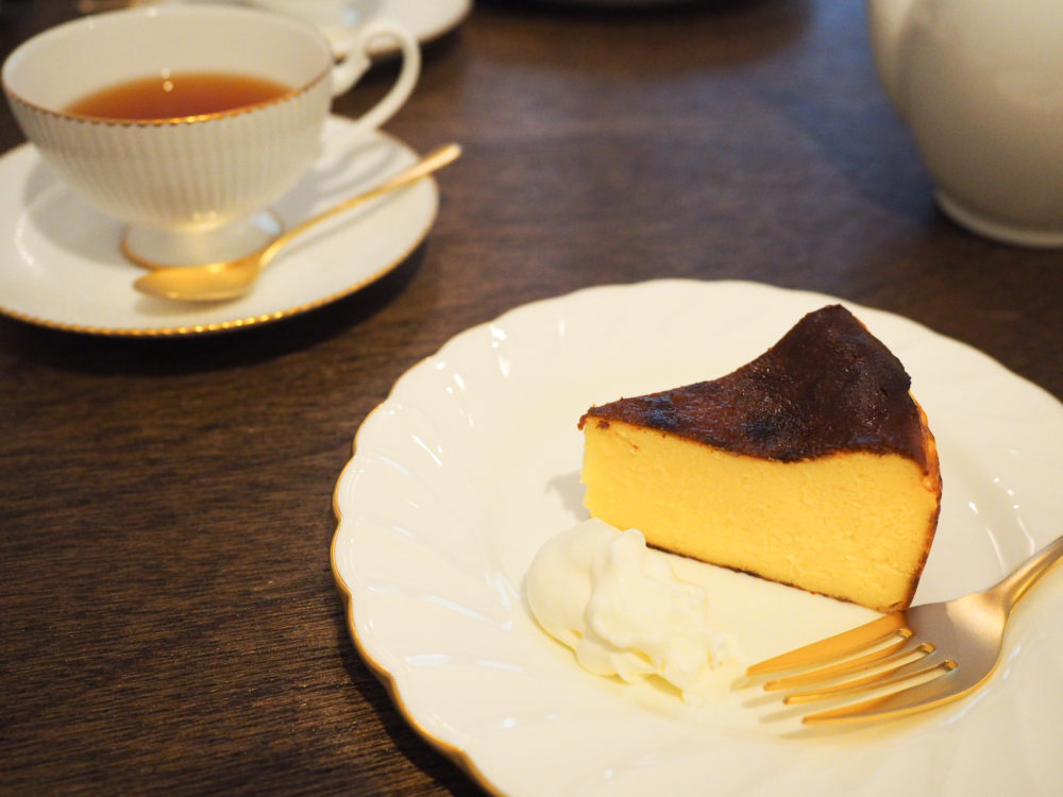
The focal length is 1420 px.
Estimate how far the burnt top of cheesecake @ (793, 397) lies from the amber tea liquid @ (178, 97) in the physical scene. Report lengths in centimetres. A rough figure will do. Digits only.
21

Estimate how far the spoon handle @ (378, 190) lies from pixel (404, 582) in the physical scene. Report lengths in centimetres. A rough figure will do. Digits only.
17

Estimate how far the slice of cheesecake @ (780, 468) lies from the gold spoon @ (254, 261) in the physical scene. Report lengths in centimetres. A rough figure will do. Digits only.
17

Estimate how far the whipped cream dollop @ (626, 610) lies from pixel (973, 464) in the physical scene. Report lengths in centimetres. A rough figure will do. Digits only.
10

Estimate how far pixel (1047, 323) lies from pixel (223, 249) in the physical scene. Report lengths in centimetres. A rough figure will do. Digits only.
25

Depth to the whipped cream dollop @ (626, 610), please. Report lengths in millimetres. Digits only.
312

